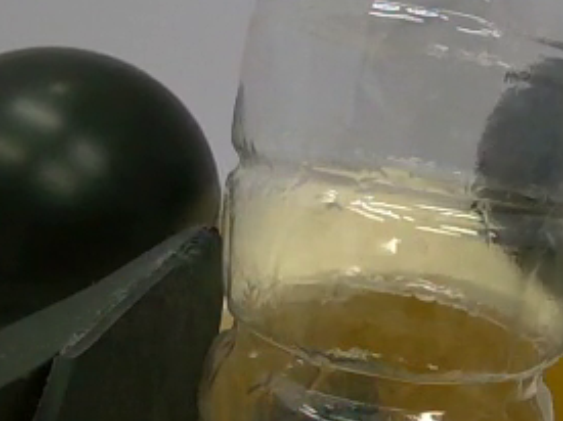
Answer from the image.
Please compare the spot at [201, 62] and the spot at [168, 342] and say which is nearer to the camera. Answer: the spot at [168, 342]
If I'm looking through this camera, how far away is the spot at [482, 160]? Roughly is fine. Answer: around 13 centimeters
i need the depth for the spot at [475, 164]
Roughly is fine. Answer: around 13 centimeters
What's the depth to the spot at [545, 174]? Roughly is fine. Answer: around 13 centimeters
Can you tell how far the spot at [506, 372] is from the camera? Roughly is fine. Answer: around 13 centimeters
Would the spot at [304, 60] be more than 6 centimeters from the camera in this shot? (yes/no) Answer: yes
